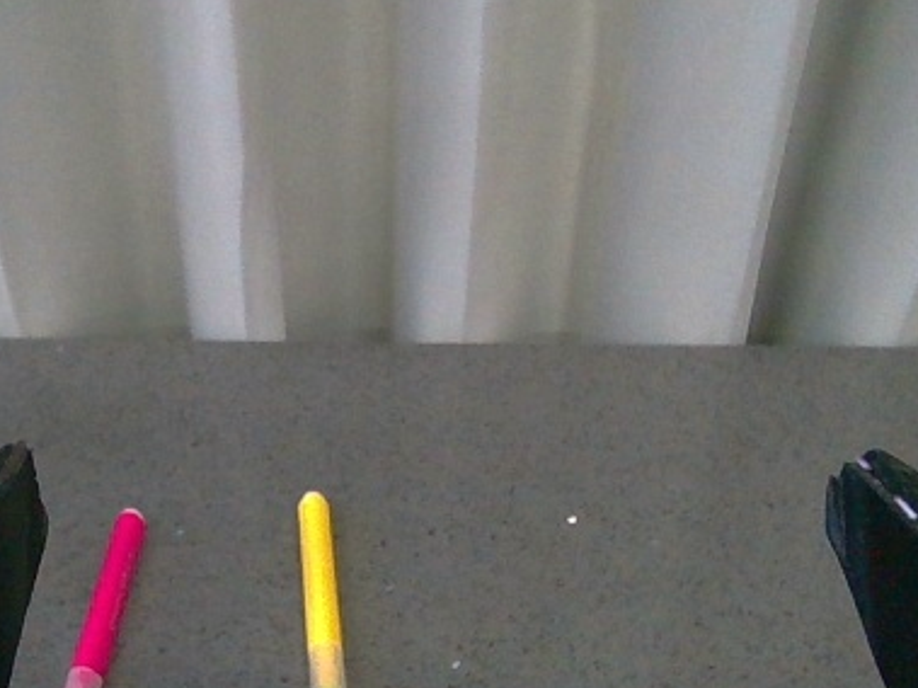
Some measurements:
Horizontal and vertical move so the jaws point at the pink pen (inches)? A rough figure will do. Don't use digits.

Five inches left / eleven inches down.

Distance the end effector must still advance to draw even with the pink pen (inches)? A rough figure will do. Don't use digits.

Eight inches.

